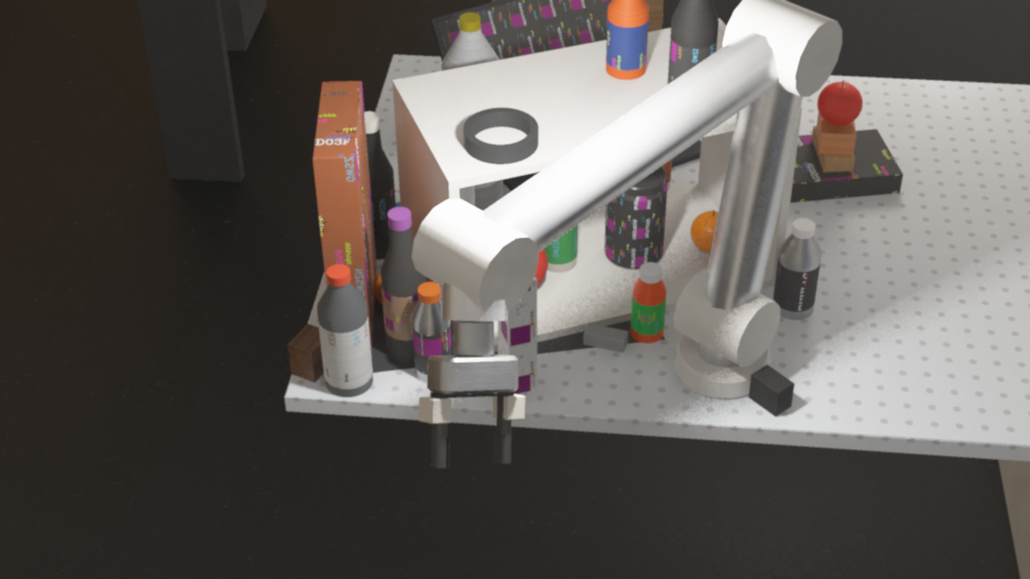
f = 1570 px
Query: Next, the distance between the bottle at (797, 272) and the block at (605, 338).
Result: The real-world distance between the bottle at (797, 272) and the block at (605, 338) is approximately 1 foot.
Query: Hey, which is nearer the camera, the box at (835, 137) or pixel (443, 194)?
Result: Measured from the camera, the closer of the box at (835, 137) and pixel (443, 194) is pixel (443, 194).
Query: Can you estimate how far pixel (430, 297) is from pixel (582, 574)?
Result: distance from pixel (582, 574) to pixel (430, 297) is roughly 3 feet
Query: What's the camera's distance to the block at (605, 338)?
Result: The block at (605, 338) sits 7 feet from the camera.
Query: From this vantage point, how far off is the bottle at (797, 272)?
Result: The bottle at (797, 272) sits 7 feet from the camera.
Query: Between pixel (756, 316) and pixel (9, 213), which is at greater depth?
Result: Comparing pixel (9, 213) and pixel (756, 316), the more distant object is pixel (9, 213).
Query: dist pixel (756, 316) to pixel (313, 366)?
Result: A straight line from pixel (756, 316) to pixel (313, 366) would be 2 feet long.
Query: Now determine: pixel (313, 366) or pixel (364, 420), which is farther from the camera?
Result: Checking pixel (313, 366) against pixel (364, 420), the farther from the camera turns out to be pixel (364, 420).
